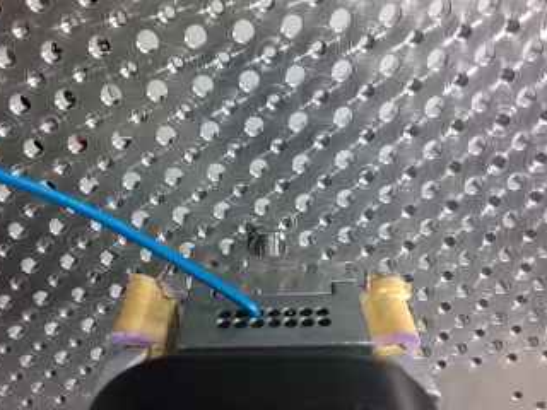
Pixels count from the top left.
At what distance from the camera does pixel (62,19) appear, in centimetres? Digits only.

20.8

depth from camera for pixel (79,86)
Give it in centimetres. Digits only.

22.0

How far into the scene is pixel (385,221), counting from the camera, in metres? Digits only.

0.253

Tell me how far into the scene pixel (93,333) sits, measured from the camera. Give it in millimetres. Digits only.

275

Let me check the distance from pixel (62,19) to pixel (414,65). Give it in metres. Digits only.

0.146

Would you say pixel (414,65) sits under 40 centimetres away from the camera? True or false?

true

